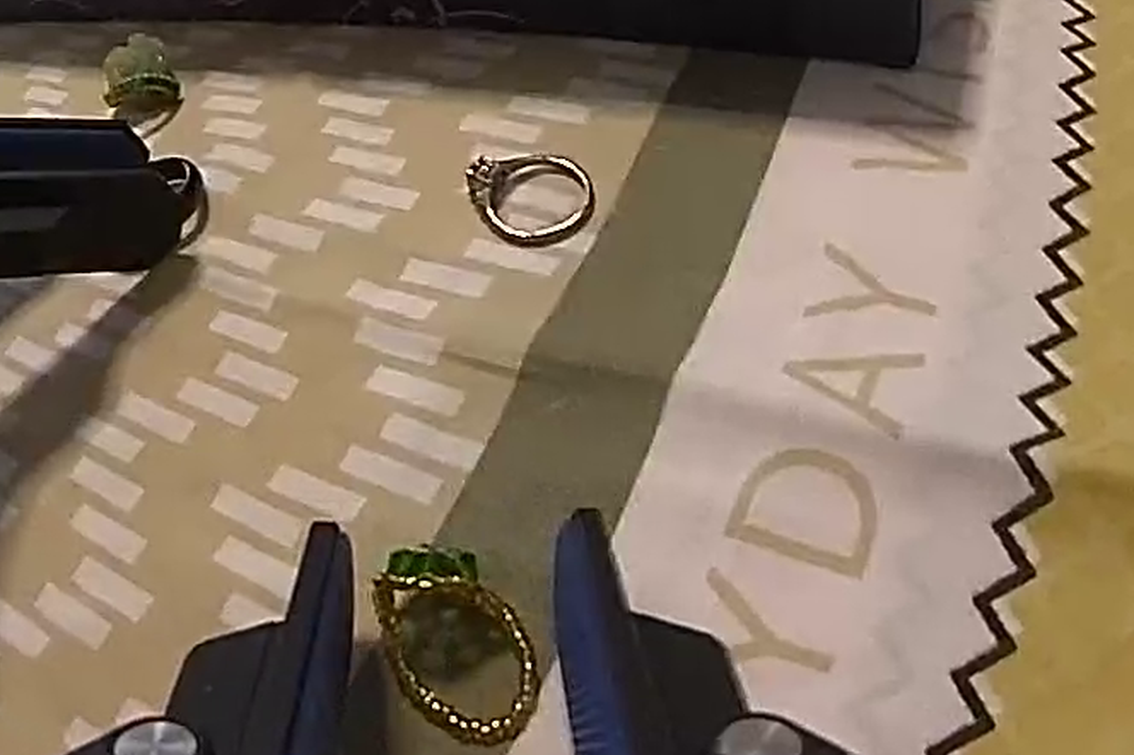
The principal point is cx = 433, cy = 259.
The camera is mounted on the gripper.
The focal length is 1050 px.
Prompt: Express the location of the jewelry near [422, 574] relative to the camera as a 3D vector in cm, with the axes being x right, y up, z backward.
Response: [-0.3, -3.4, -12.7]

